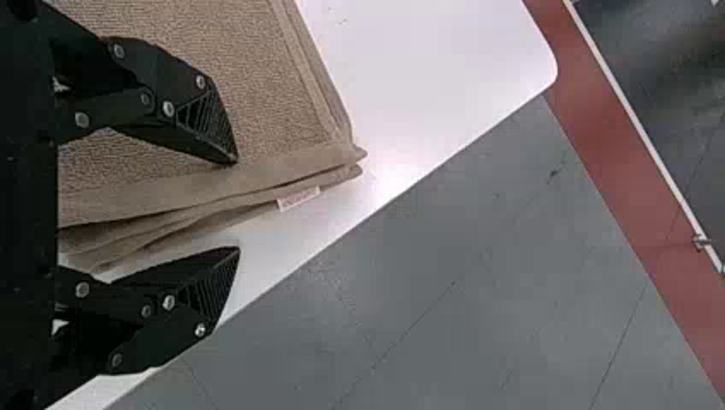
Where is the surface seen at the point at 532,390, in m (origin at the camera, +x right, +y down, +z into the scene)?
(0.629, 0.716, 1.409)

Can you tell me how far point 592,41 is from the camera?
8.325ft

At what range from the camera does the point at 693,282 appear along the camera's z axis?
2.308 m

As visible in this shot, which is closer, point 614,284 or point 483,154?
point 483,154

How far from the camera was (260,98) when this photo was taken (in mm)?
229

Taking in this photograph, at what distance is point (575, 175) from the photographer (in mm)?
1967

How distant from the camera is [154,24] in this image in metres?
0.210

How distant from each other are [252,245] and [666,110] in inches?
144.66

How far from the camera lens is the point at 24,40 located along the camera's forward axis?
0.325 ft

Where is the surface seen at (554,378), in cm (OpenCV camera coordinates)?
(75.4, 70.7, 148.5)

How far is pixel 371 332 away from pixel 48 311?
1125 millimetres

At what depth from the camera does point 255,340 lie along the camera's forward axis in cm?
98.7

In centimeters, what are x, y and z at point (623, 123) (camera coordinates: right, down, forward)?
(168.6, -52.6, 243.1)

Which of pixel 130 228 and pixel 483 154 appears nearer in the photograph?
pixel 130 228

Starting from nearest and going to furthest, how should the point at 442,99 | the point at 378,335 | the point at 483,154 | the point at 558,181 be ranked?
the point at 442,99
the point at 378,335
the point at 483,154
the point at 558,181

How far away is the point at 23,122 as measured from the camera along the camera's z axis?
9.7 centimetres

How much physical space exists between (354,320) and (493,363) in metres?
0.590

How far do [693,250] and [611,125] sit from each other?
3.329ft

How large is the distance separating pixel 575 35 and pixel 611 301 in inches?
68.05

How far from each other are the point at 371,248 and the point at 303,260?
1.020 meters

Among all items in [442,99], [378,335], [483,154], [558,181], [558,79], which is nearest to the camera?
[442,99]

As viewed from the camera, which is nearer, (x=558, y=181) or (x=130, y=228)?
(x=130, y=228)

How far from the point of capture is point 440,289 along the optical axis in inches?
51.90
